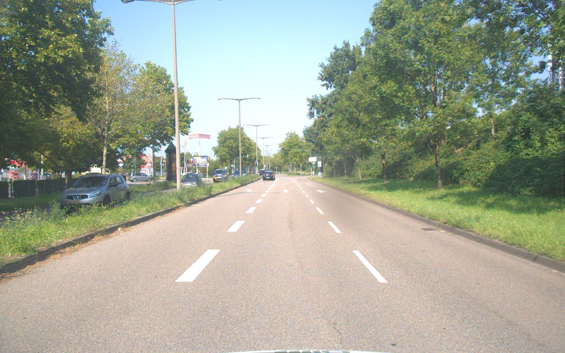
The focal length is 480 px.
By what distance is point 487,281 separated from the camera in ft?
23.1

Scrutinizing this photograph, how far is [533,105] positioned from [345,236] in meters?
19.0

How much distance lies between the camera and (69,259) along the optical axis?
8.43 meters

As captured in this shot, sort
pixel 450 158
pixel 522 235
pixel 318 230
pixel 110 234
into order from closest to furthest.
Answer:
1. pixel 522 235
2. pixel 110 234
3. pixel 318 230
4. pixel 450 158

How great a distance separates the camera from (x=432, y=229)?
45.3 ft

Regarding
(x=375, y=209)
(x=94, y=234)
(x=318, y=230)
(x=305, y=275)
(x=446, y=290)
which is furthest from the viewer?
(x=375, y=209)

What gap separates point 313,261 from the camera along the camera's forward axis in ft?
28.4

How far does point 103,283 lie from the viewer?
22.0ft

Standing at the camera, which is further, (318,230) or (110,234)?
(318,230)

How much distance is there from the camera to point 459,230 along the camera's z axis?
12573 mm

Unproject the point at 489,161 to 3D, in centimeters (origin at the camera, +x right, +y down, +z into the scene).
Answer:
(1153, -68, 2710)

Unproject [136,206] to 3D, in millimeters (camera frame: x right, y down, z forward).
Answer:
(-5172, 1067, 16272)

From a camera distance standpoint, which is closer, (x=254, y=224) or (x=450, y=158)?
(x=254, y=224)

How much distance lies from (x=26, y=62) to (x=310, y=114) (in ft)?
196

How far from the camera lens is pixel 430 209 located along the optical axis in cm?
1644

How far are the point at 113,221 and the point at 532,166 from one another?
17.4 m

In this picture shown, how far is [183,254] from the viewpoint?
9260 mm

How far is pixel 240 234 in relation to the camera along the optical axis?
1231 centimetres

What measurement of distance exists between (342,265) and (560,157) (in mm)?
15555

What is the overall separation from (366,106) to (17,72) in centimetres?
1954

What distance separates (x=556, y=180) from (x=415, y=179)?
22.8 meters

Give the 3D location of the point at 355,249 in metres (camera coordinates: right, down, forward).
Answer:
(1.45, 1.53, 10.02)

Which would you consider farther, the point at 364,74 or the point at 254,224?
the point at 364,74
